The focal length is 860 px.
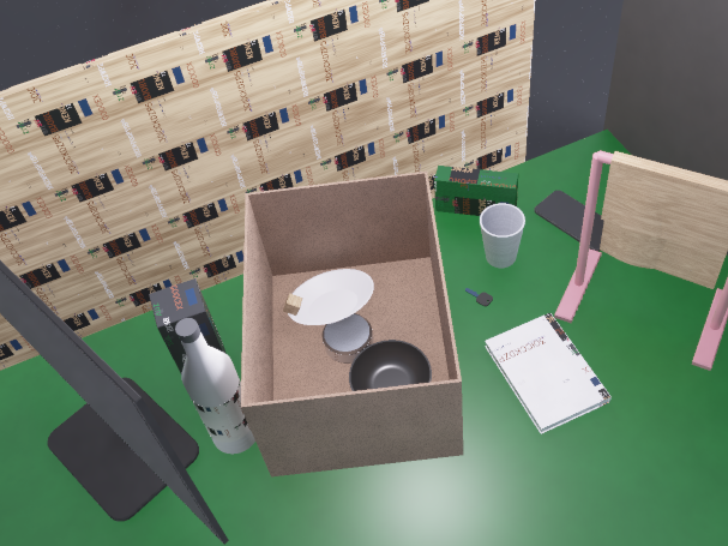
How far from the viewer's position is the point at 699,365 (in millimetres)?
1367

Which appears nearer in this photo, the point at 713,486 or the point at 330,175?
the point at 713,486

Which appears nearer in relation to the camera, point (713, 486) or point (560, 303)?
point (713, 486)

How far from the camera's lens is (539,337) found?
1.417m

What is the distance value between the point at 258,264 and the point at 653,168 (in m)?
0.638

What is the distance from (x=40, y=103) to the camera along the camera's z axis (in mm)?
1543

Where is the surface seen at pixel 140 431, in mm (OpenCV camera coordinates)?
(-254, 180, 978)

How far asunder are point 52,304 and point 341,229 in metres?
0.785

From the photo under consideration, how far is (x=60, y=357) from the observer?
1118 millimetres

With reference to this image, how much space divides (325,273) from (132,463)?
1.508 feet

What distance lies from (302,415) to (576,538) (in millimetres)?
430

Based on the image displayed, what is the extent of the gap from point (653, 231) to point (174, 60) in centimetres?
90.5

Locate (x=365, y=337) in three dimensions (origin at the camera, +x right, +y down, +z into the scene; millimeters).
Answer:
(2, 108, 1428)

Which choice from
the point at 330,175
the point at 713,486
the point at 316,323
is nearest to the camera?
the point at 713,486

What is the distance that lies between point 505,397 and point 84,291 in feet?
3.345

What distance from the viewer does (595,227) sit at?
1.561 metres

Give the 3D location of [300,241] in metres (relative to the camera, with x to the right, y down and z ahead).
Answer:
(-0.112, -0.055, 1.506)

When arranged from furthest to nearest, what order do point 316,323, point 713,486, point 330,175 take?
point 330,175 → point 316,323 → point 713,486

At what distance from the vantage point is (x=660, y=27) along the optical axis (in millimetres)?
1433

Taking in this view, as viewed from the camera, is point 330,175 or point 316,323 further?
point 330,175

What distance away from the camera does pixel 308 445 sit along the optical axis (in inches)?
49.63

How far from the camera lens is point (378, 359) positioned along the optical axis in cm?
142.6

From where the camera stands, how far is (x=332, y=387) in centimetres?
141.7
